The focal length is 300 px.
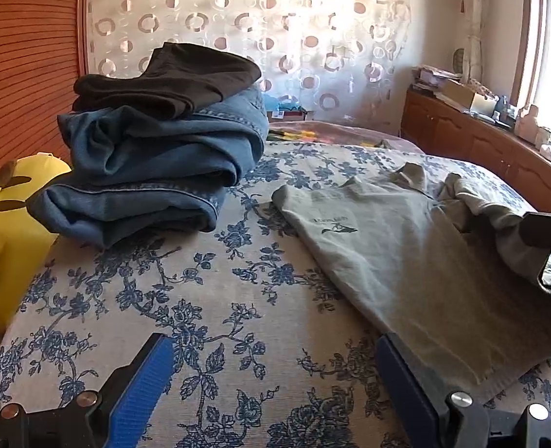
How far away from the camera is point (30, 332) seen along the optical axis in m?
0.14

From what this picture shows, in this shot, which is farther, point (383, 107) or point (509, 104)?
point (383, 107)

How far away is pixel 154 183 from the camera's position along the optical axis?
205 millimetres

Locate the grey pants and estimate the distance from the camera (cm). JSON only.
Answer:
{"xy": [417, 265], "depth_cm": 22.1}

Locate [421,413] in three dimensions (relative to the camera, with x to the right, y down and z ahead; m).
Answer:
(0.041, 0.050, 0.063)

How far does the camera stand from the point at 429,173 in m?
0.42

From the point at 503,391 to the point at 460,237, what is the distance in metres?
0.16

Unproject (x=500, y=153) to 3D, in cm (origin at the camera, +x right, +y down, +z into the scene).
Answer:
(118.2, -41.5, 124.7)

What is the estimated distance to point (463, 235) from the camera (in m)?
0.26

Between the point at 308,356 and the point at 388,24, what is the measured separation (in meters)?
2.30

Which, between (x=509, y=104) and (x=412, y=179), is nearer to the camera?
(x=412, y=179)

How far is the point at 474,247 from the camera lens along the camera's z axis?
0.794ft

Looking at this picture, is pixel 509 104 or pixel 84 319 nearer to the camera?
pixel 84 319

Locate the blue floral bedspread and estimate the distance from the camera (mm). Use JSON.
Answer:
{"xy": [203, 333], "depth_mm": 162}

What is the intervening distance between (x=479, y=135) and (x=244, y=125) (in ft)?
5.58

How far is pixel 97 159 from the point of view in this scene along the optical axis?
17.9 cm

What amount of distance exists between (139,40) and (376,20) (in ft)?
5.19

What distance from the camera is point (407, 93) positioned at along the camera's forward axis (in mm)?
1997

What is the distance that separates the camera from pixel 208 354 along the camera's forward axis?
0.494 ft
